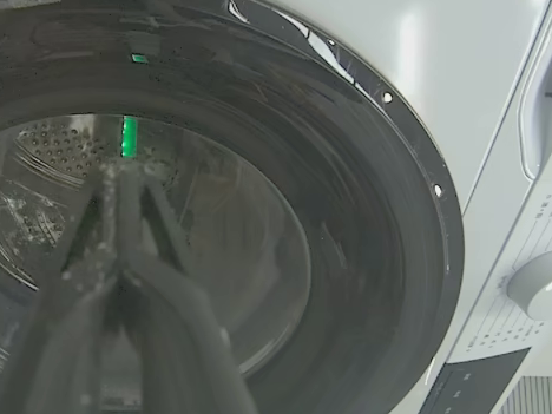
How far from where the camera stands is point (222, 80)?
31.1cm

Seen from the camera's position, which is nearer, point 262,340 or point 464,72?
point 464,72

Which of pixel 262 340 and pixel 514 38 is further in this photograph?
pixel 262 340

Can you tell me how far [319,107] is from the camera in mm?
327

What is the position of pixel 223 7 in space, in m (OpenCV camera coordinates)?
(-0.025, -0.098, 0.280)

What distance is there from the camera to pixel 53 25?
27.1 centimetres

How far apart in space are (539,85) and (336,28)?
6.00 inches

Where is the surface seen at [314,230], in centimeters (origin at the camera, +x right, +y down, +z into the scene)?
(2.3, 1.4, 39.7)

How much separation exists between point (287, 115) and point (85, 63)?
115 millimetres

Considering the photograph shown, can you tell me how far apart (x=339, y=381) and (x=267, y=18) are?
30.0 centimetres

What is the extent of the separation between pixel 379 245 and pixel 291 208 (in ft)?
0.195

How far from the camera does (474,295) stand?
0.531m

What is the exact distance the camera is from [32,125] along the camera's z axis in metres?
0.335

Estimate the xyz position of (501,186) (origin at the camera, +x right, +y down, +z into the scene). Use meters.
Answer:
(0.154, -0.016, 0.455)

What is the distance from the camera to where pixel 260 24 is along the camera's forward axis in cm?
28.9

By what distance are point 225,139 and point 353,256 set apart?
122 millimetres

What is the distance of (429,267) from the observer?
41.2cm

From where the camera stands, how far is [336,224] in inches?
15.35

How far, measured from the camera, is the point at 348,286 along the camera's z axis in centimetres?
42.6

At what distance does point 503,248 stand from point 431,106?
0.180 meters

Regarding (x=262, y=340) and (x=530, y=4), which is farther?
(x=262, y=340)
